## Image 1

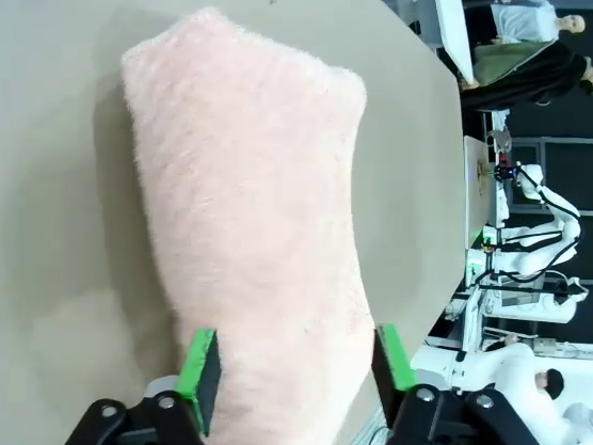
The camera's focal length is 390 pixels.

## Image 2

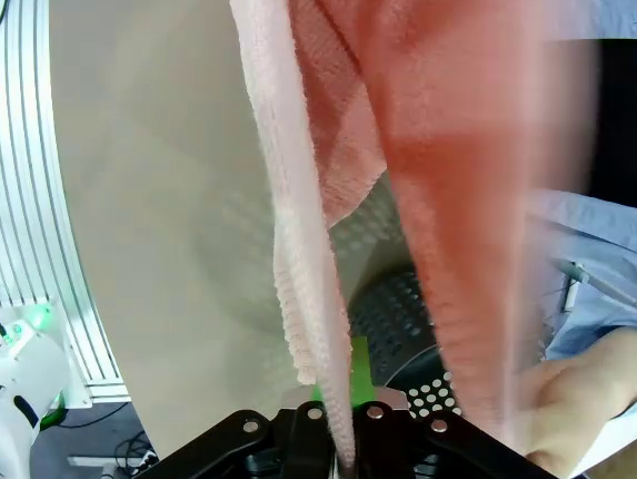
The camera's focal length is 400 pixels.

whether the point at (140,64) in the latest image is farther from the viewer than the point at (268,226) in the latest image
No
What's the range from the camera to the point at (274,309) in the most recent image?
About 0.521 meters
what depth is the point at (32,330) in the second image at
About 0.586 meters
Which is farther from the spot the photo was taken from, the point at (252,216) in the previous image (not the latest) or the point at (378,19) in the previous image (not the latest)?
The point at (378,19) in the previous image (not the latest)
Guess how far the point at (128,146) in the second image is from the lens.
About 0.422 meters
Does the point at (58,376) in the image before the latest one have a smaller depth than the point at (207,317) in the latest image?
Yes
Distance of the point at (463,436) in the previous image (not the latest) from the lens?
About 0.091 meters
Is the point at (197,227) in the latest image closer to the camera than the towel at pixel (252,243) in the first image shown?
No
